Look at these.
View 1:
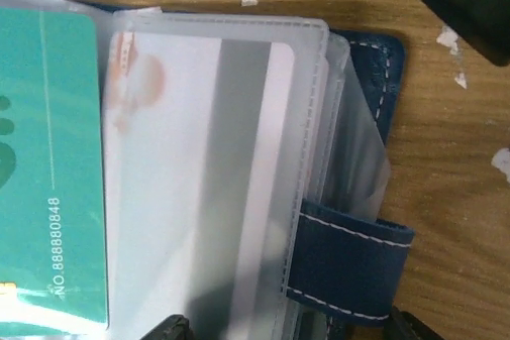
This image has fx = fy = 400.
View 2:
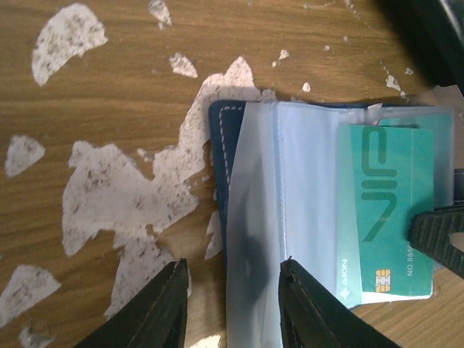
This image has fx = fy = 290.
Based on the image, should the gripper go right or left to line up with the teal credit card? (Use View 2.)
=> right
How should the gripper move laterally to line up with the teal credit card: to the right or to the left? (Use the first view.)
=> left
